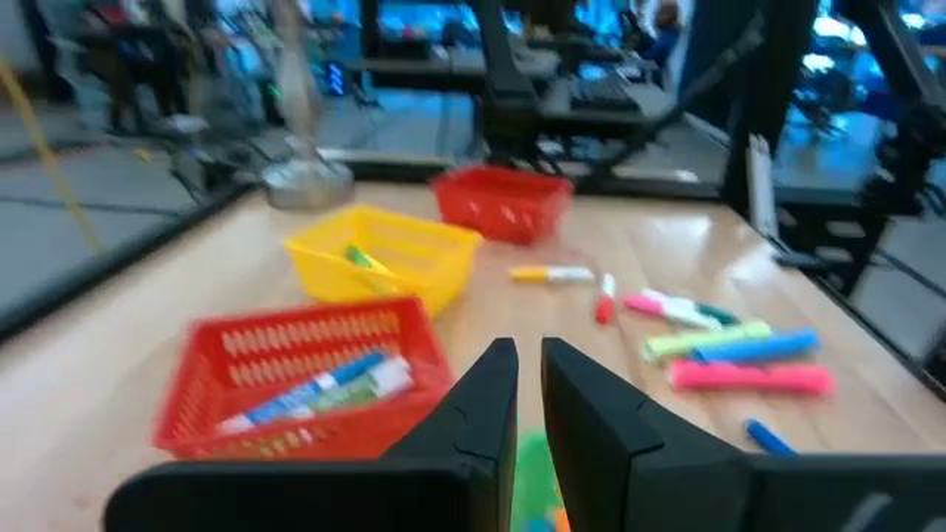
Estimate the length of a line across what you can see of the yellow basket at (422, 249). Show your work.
True span ≈ 17.0 cm
Edge pixels: (284, 245), (470, 270)
Span in the image = √((470 − 284)² + (270 − 245)²) = 188 px
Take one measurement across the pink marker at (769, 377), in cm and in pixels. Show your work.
True span ≈ 12.2 cm
Edge pixels: (668, 374), (832, 380)
Span in the image = √((832 − 668)² + (380 − 374)²) = 164 px
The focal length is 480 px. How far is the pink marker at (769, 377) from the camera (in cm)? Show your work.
Depth = focal length × true span / span in the image = 480 × 12.2 / 164 = 35.7 cm
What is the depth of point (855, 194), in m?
0.749
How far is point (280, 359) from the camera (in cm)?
34.1
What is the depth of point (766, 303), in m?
0.476
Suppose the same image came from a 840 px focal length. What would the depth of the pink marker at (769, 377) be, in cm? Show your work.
Depth = focal length × true span / span in the image = 840 × 12.2 / 164 = 62.5 cm
